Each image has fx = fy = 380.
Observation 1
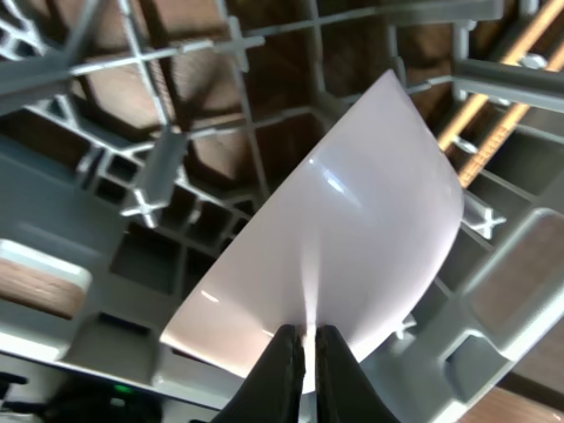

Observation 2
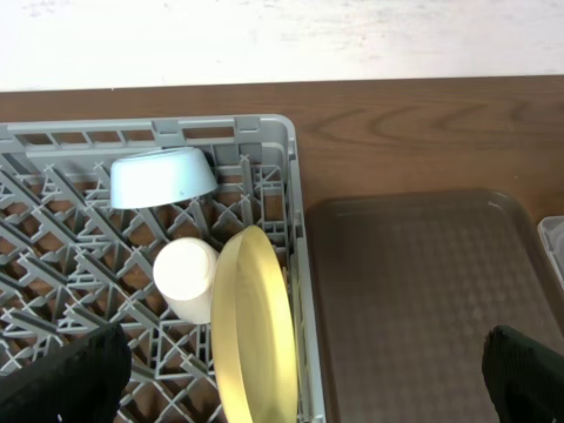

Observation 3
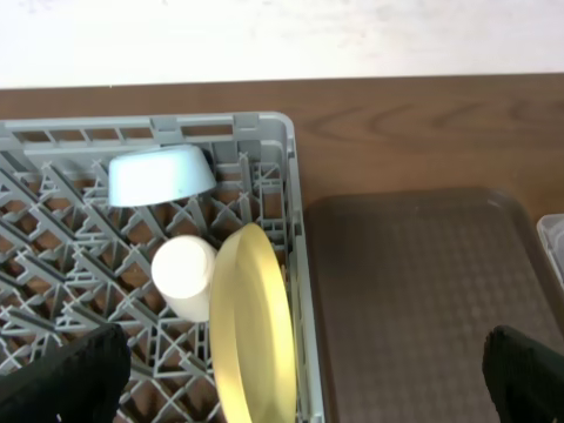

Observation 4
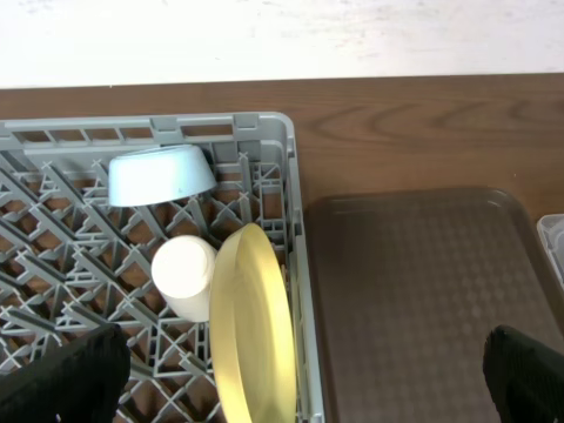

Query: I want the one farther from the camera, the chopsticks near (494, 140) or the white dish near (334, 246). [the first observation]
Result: As for the chopsticks near (494, 140) and the white dish near (334, 246), the farther away is the chopsticks.
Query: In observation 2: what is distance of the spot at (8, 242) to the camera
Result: The spot at (8, 242) has a depth from the camera of 47.9 cm.
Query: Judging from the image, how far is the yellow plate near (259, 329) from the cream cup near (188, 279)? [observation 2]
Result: The distance of the yellow plate near (259, 329) from the cream cup near (188, 279) is about 7.6 cm.
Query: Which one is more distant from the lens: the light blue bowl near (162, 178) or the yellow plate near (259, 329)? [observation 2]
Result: Of the light blue bowl near (162, 178) and the yellow plate near (259, 329), the more remote from the camera is the light blue bowl.
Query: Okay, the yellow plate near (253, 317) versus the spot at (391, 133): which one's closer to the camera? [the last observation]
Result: Of the yellow plate near (253, 317) and the spot at (391, 133), the shallower in depth is the yellow plate near (253, 317).
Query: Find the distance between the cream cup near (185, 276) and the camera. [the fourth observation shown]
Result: The camera sees the cream cup near (185, 276) at a depth of 33.9 cm.
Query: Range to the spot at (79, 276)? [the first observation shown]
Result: The depth of the spot at (79, 276) is 15.1 cm.
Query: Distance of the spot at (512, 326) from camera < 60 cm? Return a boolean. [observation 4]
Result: true
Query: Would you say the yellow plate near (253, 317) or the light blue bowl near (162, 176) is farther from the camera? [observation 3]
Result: From the camera's viewpoint, the farther of the yellow plate near (253, 317) and the light blue bowl near (162, 176) is the light blue bowl.
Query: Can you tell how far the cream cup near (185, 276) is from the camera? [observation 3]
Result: The cream cup near (185, 276) has a depth from the camera of 33.9 cm.
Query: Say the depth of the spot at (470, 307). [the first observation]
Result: The spot at (470, 307) lies at roughly 18.4 cm from the camera.
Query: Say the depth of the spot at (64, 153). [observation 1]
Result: From where the picture was taken, the spot at (64, 153) is about 18.8 cm away.
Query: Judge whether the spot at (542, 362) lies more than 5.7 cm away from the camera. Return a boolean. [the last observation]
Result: true
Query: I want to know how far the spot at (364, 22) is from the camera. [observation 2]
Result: From where the picture was taken, the spot at (364, 22) is about 54.7 cm away.
